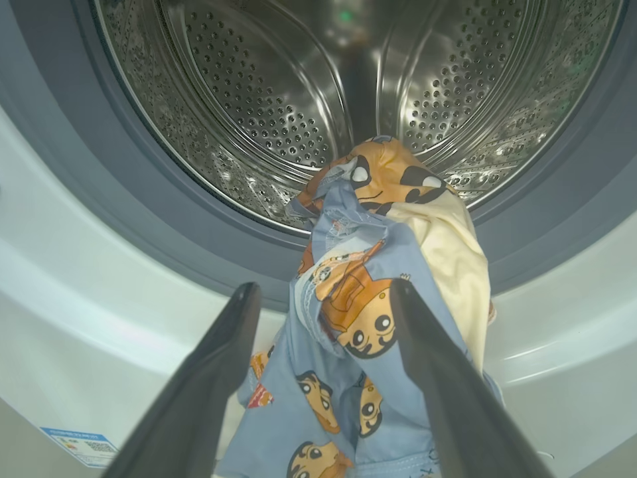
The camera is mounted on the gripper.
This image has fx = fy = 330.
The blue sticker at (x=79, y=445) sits 13.1 in from the camera.
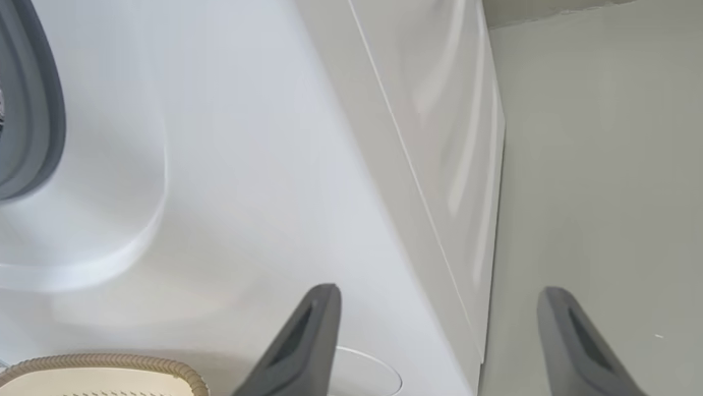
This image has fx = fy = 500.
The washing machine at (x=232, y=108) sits 9.1 in from the camera.
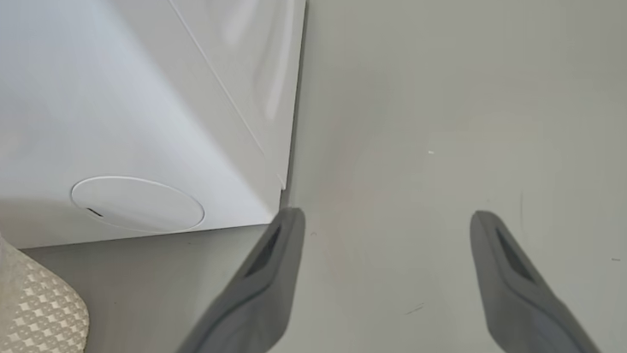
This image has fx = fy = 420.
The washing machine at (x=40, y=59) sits 9.7 in from the camera.
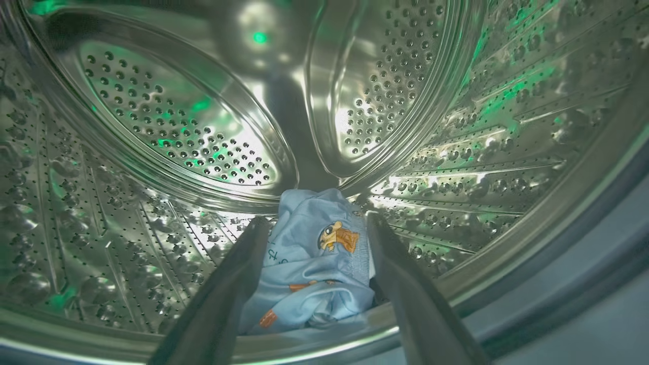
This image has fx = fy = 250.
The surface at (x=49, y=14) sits 8.8 in from the camera.
